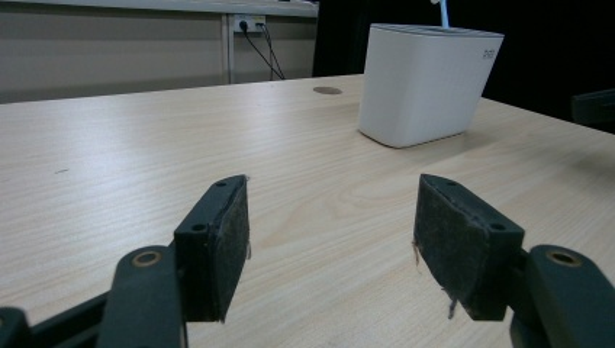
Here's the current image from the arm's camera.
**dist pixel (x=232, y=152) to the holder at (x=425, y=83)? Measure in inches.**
approx 7in

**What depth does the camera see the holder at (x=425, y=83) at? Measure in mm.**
Roughly 293mm.

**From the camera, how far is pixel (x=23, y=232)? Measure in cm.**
Looks like 18cm.

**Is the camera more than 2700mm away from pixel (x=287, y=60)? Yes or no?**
No

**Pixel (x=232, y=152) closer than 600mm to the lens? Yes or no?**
Yes

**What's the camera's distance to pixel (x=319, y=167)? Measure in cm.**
Roughly 28cm.

